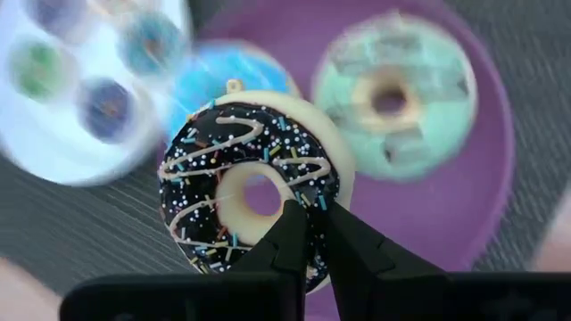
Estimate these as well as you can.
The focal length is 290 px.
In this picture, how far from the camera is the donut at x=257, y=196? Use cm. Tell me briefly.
12.0 centimetres from the camera.
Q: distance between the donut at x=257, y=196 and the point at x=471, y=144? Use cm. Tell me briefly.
Straight line: 12.7 centimetres.
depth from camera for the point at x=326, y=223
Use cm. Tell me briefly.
9.4 centimetres from the camera.
